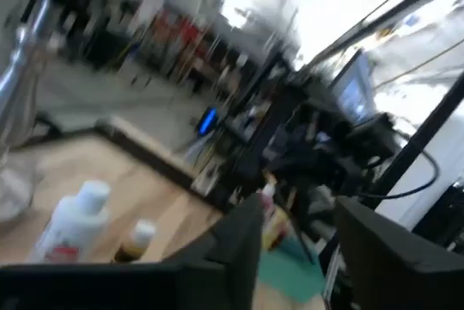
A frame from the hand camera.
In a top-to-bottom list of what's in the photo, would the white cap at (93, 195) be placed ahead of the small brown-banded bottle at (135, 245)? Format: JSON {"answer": "yes"}
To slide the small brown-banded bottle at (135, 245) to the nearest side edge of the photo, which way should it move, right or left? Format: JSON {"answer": "left"}
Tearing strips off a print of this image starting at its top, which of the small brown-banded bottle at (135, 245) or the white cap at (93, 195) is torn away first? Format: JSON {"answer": "the white cap"}
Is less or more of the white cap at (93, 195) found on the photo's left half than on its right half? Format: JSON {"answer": "more"}
